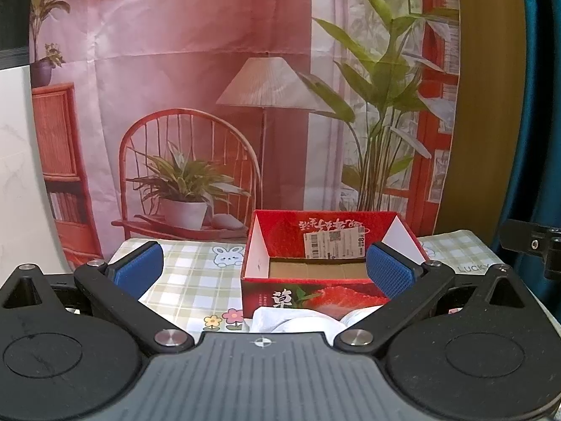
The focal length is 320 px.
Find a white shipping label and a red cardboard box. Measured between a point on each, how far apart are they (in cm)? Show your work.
White shipping label: at (335, 241), depth ~ 64.5 cm
Red cardboard box: at (312, 300), depth ~ 43.6 cm
Gap in the image plane ~ 9.0 cm
Depth gap = 64.5 - 43.6 = 20.9 cm
Total distance = sqrt(gap in the image plane**2 + depth gap**2) = sqrt(9.0**2 + 20.9**2) = 22.8 cm
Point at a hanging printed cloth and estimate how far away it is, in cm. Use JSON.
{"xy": [206, 54], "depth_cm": 71.7}
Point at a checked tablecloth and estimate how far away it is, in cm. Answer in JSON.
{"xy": [185, 265], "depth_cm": 66.2}
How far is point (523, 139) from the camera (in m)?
0.677
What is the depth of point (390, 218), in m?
0.624
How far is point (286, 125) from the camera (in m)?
0.755
